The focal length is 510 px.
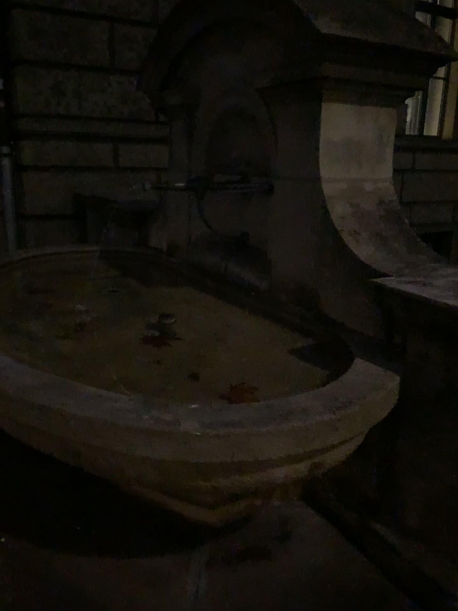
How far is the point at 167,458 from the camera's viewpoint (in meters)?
1.30

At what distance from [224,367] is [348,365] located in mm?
1202

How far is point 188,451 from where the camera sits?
1276 mm

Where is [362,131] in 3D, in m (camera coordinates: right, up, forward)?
(0.56, 0.70, 2.12)

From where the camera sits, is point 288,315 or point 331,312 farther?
point 288,315

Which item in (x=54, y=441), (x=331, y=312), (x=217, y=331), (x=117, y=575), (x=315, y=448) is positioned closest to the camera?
(x=315, y=448)

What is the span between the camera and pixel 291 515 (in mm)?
2121

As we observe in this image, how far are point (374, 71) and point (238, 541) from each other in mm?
1877

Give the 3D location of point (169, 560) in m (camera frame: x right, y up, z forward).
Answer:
(-0.21, -0.96, 1.87)

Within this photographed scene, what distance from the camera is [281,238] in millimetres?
2328

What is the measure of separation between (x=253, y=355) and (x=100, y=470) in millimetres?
1341

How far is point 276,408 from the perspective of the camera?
1394mm

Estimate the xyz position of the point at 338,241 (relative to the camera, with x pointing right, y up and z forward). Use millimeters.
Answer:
(433, 225, 1991)

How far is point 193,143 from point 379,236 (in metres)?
1.45

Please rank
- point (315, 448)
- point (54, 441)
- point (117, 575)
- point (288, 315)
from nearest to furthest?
point (315, 448)
point (54, 441)
point (117, 575)
point (288, 315)

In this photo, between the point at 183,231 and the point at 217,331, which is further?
the point at 183,231

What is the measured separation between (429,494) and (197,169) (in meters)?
2.15

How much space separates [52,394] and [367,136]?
160 centimetres

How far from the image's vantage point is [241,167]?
2.72 m

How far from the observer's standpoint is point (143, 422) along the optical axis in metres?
1.29

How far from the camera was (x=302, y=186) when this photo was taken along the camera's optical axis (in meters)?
2.12

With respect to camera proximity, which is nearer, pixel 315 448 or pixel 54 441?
pixel 315 448

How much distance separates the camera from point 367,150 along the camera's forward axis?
2152 mm
